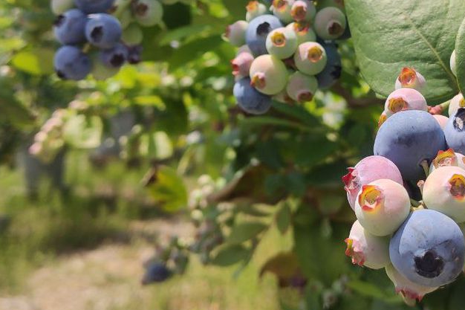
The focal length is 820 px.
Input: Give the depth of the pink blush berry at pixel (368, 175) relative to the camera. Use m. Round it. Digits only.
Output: 0.18
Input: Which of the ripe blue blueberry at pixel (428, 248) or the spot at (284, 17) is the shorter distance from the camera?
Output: ripe blue blueberry at pixel (428, 248)
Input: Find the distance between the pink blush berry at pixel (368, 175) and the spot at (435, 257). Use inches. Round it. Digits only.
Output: 1
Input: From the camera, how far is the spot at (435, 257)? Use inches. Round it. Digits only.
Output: 7
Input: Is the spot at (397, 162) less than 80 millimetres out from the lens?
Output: No.
